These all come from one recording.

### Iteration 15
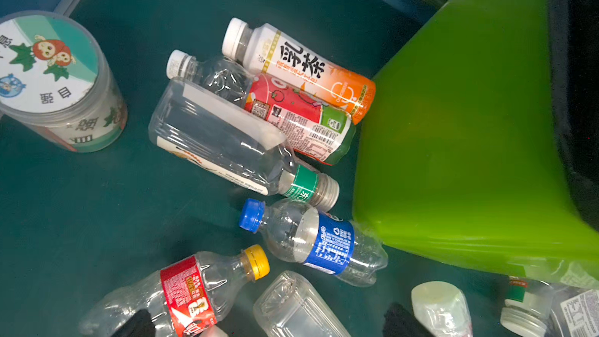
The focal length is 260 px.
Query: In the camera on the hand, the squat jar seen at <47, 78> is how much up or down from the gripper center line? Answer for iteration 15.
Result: Up by 0.059 m.

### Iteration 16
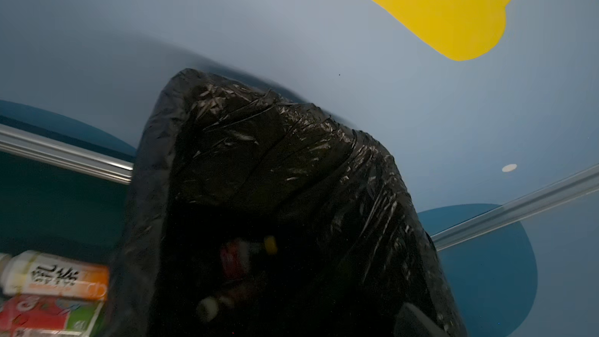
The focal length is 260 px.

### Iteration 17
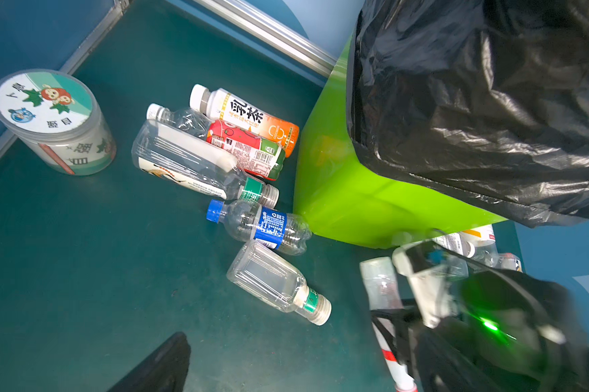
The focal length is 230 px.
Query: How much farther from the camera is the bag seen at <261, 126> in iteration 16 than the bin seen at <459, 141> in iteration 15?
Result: 0.077 m.

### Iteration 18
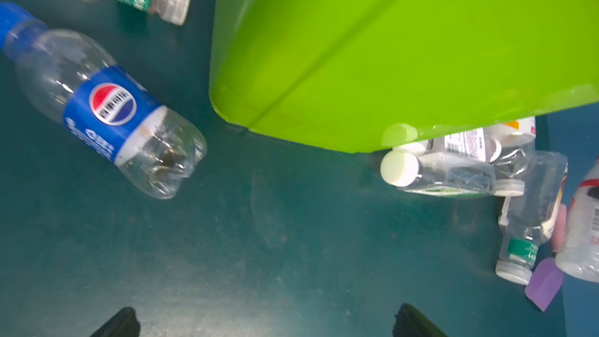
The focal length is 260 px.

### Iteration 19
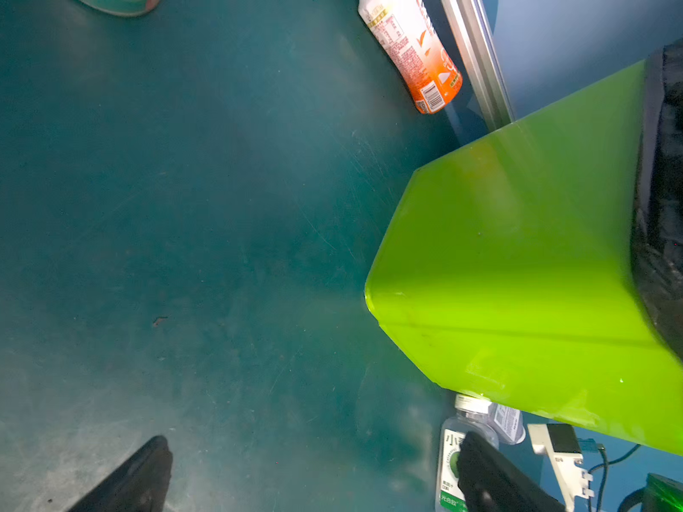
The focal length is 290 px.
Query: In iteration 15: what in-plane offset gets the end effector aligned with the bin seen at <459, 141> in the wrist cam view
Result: Right by 0.155 m and up by 0.016 m.
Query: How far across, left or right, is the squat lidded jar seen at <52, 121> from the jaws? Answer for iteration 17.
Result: Left by 0.262 m.
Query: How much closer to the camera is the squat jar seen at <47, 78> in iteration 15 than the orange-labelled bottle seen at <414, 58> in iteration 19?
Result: 0.162 m.
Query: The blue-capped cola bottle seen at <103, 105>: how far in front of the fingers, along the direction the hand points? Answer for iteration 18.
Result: 0.108 m.
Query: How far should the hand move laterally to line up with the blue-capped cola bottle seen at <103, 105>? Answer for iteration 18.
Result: Left by 0.105 m.
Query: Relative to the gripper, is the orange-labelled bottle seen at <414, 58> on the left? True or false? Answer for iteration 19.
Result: False.
